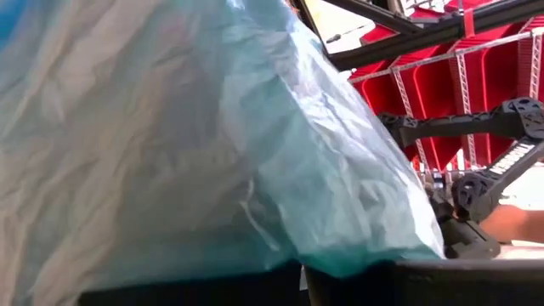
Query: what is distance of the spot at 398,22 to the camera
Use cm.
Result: Roughly 53.5 cm from the viewpoint.
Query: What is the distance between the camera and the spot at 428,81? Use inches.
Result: Roughly 78.8 in.
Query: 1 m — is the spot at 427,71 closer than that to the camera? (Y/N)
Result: N
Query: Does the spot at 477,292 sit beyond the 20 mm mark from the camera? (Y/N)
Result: Y
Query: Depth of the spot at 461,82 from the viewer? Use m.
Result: Roughly 1.889 m from the viewpoint.
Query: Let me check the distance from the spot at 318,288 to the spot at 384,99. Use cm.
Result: approx 238.2 cm
